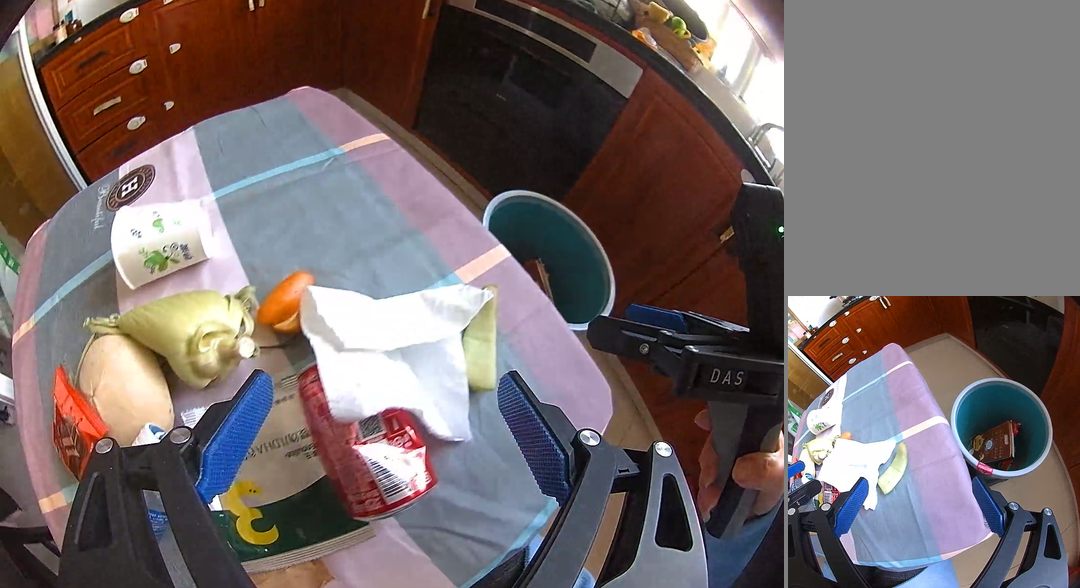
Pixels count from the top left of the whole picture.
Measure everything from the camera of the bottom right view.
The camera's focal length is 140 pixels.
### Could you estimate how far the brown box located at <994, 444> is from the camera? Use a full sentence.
The z-distance from the camera to the brown box located at <994, 444> is 373 millimeters.

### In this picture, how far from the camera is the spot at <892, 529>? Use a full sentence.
The spot at <892, 529> sits 177 millimeters from the camera.

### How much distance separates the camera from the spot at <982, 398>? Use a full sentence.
Measured from the camera, the spot at <982, 398> is 344 millimeters away.

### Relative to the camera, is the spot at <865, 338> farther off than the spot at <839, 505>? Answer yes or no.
yes

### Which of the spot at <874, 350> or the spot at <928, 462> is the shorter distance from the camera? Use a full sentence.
Comparing the spot at <874, 350> with the spot at <928, 462>, the nearer to the camera is the spot at <928, 462>.

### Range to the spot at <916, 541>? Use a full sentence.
The spot at <916, 541> lies at roughly 163 millimeters from the camera.

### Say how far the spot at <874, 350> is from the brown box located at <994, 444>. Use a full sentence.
Going straight from the spot at <874, 350> to the brown box located at <994, 444> covers 1287 millimeters.

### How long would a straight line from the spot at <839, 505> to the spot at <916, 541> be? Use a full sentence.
Taking depth into account, the spot at <839, 505> and the spot at <916, 541> are 149 millimeters apart.

